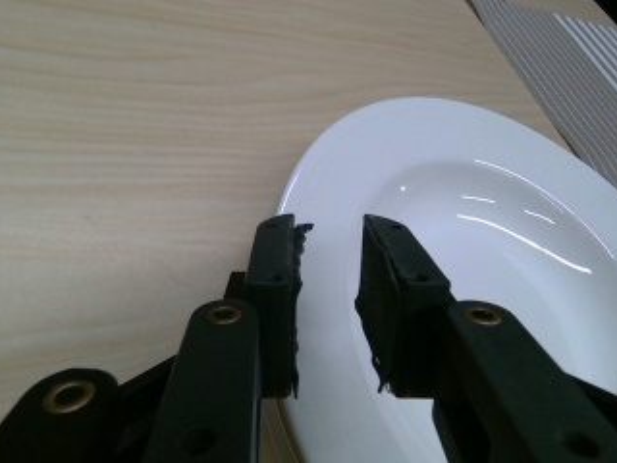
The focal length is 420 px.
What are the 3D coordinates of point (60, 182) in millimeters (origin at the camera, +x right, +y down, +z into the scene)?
(-101, -20, 166)

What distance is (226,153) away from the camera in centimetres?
20.6

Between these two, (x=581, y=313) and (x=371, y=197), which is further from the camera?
(x=581, y=313)

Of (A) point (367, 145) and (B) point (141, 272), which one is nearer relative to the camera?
(B) point (141, 272)

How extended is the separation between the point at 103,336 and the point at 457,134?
0.579 feet

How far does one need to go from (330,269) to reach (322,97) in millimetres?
145

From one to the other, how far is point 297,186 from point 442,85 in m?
0.21

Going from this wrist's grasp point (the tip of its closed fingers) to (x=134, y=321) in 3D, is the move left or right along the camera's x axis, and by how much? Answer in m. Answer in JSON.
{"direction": "left", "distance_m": 0.070}

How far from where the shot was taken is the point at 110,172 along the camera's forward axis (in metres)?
0.18

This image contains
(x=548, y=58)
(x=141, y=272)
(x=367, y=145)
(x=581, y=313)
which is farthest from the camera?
(x=548, y=58)

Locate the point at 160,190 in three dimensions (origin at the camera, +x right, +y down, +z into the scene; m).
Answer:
(-0.065, -0.018, 0.182)

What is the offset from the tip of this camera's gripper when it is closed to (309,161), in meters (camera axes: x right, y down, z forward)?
(-0.006, -0.036, 0.055)

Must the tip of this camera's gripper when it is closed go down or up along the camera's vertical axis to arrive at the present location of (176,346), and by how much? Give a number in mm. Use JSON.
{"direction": "down", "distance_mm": 35}

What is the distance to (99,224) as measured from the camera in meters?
0.16

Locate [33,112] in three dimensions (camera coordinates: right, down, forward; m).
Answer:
(-0.120, -0.052, 0.177)

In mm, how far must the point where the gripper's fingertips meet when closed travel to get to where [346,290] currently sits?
33

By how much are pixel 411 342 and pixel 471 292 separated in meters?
0.13

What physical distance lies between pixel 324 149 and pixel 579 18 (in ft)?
1.74

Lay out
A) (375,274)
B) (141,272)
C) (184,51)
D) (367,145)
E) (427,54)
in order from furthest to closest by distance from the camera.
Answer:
(427,54) > (184,51) > (367,145) > (141,272) > (375,274)

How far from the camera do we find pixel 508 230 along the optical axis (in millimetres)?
214

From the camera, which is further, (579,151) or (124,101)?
(579,151)

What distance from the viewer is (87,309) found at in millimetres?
147

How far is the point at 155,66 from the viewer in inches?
8.55

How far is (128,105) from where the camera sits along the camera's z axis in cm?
19.8

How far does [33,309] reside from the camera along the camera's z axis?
14.1 centimetres

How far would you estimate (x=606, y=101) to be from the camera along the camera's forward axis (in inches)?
16.61

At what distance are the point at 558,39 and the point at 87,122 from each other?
19.15 inches
